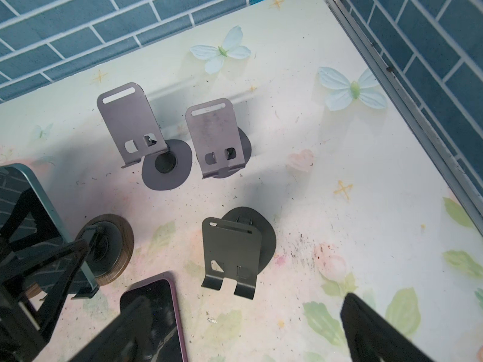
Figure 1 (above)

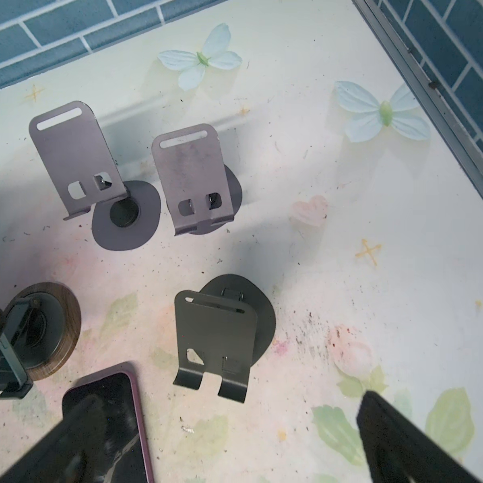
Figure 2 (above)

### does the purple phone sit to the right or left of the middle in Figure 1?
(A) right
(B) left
B

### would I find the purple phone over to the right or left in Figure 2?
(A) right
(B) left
B

